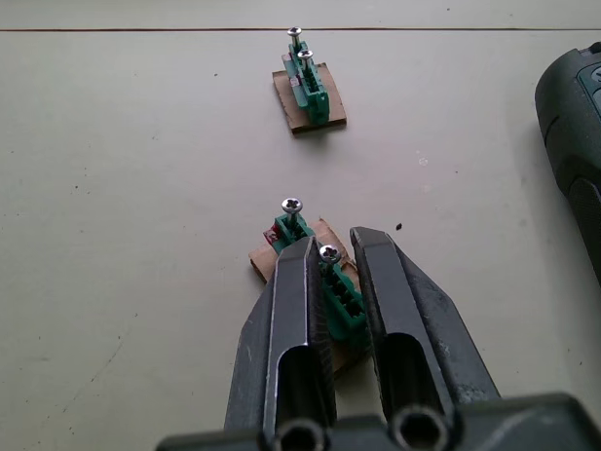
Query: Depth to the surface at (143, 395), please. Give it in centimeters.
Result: about 11.0 cm
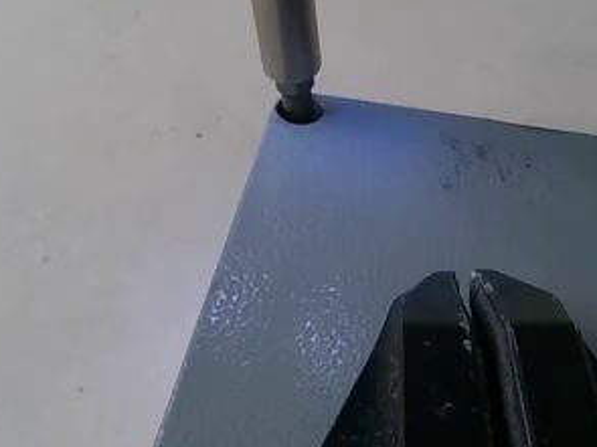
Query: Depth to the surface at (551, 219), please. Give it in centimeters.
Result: about 12.1 cm
